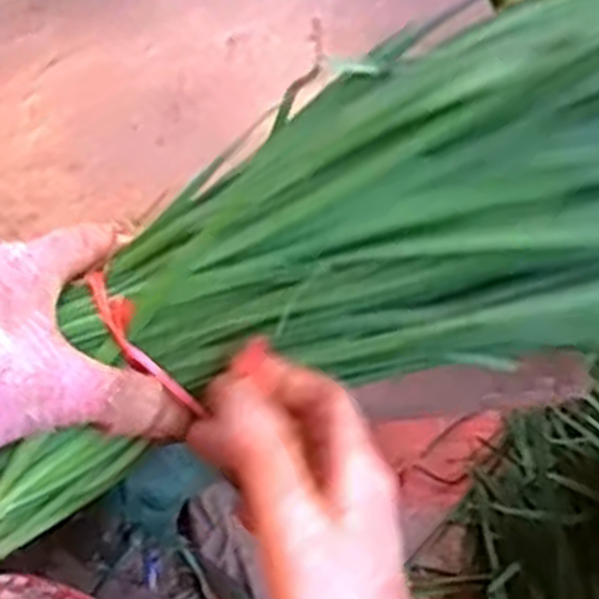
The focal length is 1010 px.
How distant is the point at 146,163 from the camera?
26.13 inches

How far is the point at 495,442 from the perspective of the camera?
905mm

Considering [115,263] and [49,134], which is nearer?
[115,263]

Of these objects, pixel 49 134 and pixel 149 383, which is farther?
pixel 49 134

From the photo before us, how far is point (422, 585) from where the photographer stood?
814 millimetres

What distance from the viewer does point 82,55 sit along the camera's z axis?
713 millimetres

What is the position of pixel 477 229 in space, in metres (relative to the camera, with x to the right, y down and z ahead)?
(0.070, -0.027, 0.398)

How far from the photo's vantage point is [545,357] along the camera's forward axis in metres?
0.524

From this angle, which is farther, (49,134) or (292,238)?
(49,134)

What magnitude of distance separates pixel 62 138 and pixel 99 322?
10.87 inches

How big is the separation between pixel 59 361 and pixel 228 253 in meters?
0.077

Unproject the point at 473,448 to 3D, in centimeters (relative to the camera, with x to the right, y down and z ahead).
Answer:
(16.0, 13.6, 91.0)

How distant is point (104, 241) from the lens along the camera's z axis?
0.453 meters

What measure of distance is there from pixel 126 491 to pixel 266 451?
1.059ft

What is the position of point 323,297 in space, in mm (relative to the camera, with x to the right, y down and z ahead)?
(10, 0, 405)

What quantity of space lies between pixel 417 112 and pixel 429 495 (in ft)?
1.805

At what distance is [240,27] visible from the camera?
731 mm

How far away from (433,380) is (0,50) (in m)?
0.392

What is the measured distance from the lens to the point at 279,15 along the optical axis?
737 millimetres

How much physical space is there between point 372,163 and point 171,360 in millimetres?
113

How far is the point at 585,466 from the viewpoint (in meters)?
0.750
